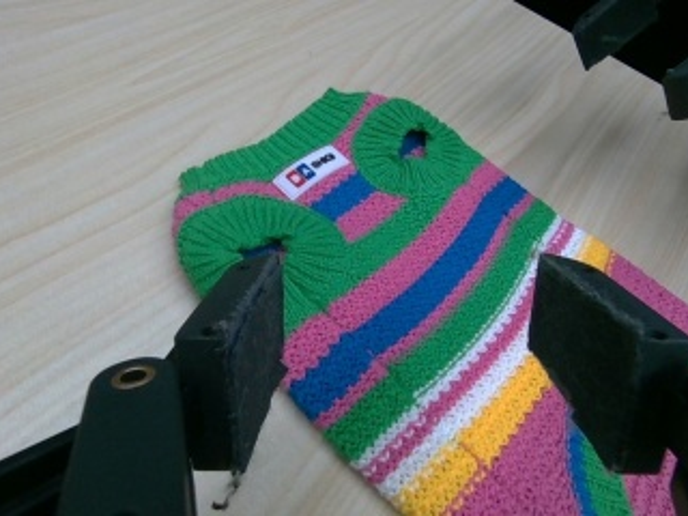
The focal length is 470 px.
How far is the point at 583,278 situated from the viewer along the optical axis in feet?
0.280

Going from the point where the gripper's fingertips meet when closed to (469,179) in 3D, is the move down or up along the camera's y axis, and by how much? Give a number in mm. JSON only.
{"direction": "up", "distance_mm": 48}

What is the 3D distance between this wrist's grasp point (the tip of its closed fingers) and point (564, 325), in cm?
3.7

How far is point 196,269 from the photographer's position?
179 millimetres

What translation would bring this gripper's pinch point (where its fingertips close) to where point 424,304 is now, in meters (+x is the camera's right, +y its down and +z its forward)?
(0.018, 0.012, 0.079)

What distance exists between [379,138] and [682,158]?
216 mm

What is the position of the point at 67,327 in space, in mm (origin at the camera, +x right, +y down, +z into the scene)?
(-99, 25, 172)

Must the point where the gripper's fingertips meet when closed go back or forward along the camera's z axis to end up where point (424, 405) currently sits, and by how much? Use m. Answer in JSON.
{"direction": "forward", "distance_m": 0.056}

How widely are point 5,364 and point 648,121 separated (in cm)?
38.8

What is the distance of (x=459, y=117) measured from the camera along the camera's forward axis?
28.2 centimetres

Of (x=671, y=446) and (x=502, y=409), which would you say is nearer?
(x=671, y=446)

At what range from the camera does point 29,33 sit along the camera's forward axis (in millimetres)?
259

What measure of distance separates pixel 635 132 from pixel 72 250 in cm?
33.9

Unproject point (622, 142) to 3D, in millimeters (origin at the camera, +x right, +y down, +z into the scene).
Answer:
(184, -76, 297)

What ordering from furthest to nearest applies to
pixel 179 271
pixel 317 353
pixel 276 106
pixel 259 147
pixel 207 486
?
pixel 276 106
pixel 259 147
pixel 179 271
pixel 317 353
pixel 207 486

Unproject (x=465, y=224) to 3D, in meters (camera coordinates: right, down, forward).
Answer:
(0.058, -0.016, 0.219)

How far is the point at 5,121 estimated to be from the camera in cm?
22.2

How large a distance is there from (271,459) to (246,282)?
9.4cm

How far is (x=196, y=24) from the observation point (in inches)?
11.43

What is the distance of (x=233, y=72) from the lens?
0.270 m

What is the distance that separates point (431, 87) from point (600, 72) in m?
0.154

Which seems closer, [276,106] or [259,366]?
[259,366]

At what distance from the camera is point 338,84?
280mm

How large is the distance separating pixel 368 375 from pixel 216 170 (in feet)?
0.371

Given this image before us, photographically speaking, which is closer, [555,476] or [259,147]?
[555,476]

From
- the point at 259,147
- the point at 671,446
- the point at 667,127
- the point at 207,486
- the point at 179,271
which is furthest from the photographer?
the point at 667,127

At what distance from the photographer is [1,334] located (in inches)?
6.56
